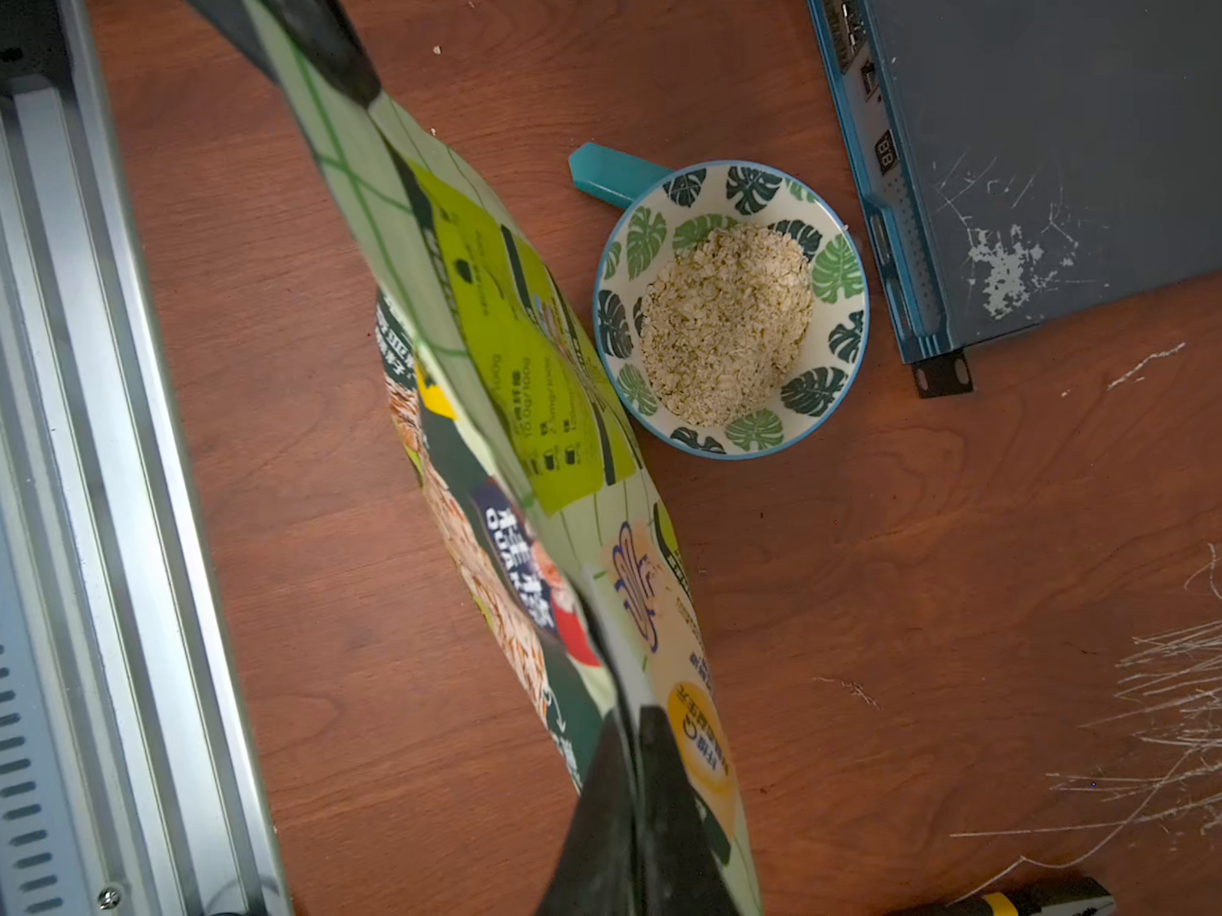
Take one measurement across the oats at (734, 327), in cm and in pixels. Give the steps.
Physical size ≈ 8.4 cm
Edges: (656, 275), (794, 367)
Size in pixels = √((794 - 656)² + (367 - 275)²) = 166 px
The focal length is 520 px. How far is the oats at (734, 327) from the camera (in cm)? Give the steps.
Distance from the camera = focal length · physical size / size in pixels = 520 · 8.4 / 166 = 26.3 cm
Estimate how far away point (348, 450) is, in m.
0.27
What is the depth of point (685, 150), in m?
0.28
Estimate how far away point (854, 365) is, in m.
0.24
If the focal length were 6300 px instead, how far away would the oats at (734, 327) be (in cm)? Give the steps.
Distance from the camera = focal length · physical size / size in pixels = 6300 · 8.4 / 166 = 318.8 cm
